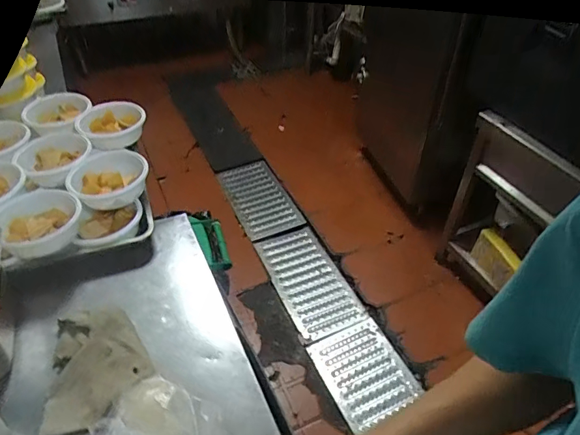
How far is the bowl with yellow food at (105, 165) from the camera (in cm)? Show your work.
Edges: (65, 181), (146, 180)
True span ≈ 18.0 cm
Apparent span = √((146 - 65)² + (181 - 180)²) = 81 px
Focal length ≈ 440 px
Distance = focal length · true span / apparent span = 440 · 18.0 / 81 = 97.8 cm
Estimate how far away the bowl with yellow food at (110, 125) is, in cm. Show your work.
Edges: (74, 123), (144, 123)
True span ≈ 19.1 cm
Apparent span = 144 - 74 = 70 px
Distance = focal length · true span / apparent span = 440 · 19.1 / 70 = 120.1 cm
